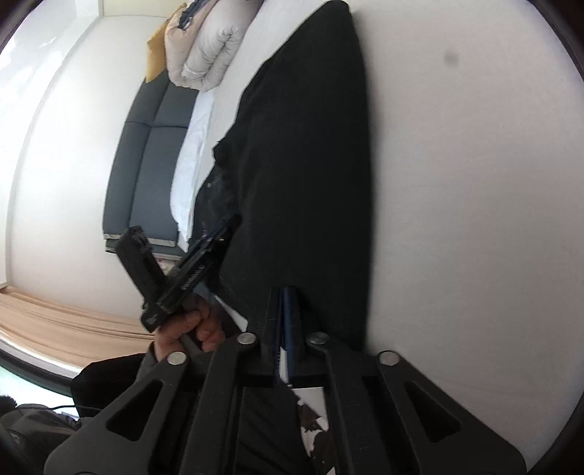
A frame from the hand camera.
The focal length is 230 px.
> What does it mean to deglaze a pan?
Loosening browned bits with liquid
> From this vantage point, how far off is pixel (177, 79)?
I'd estimate 1.14 m.
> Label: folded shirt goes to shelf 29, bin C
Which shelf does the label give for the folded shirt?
The label gives shelf 29.
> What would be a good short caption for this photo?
Handling dark fabric on a white bed with handheld grippers.
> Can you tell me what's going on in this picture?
A dark piece of fabric lies across a white, bed-like surface, with a black gripper reaching in at the bottom and a hand holding another black device nearby.
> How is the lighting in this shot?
It is uneven, with dim, shadowy areas around the fabric and a very bright patch on the left.
